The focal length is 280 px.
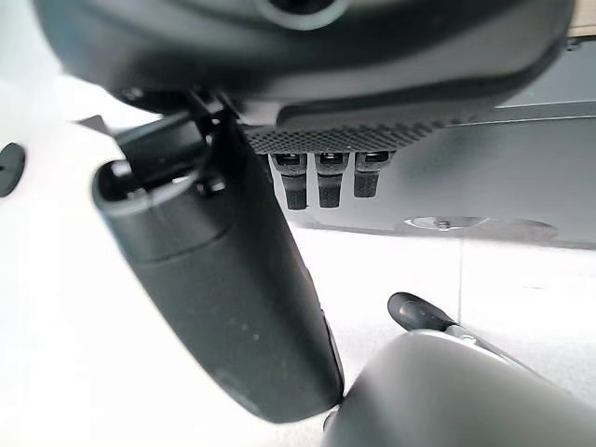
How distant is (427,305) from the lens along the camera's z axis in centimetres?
49.8

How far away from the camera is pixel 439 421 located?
123 mm

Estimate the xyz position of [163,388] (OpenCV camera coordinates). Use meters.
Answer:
(-0.325, 0.375, 0.666)

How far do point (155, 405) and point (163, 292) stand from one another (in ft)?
2.566

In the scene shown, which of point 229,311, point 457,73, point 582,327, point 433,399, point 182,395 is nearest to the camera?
point 457,73

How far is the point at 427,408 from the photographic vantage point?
13.2cm

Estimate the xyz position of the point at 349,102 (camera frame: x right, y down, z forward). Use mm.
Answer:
(10, -24, 52)

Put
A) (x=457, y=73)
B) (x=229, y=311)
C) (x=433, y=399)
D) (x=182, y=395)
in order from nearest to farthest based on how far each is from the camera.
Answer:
1. (x=457, y=73)
2. (x=229, y=311)
3. (x=433, y=399)
4. (x=182, y=395)

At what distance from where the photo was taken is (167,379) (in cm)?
66.9

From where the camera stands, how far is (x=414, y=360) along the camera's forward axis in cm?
16.8

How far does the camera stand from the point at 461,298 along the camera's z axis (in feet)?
1.712

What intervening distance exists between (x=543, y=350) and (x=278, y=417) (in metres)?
0.579

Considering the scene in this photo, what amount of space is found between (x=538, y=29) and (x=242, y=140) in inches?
2.21

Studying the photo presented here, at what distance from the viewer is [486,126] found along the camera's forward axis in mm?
149

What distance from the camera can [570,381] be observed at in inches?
17.71

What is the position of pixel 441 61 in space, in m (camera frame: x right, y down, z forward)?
(0.023, -0.028, 0.046)

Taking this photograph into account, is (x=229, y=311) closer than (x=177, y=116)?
No

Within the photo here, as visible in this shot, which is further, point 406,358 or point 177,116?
point 406,358

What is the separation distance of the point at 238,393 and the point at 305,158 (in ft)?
0.293

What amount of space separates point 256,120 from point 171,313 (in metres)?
0.050

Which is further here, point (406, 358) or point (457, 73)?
point (406, 358)

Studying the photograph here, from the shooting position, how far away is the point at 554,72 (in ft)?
0.423

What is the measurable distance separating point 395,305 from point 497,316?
178 mm
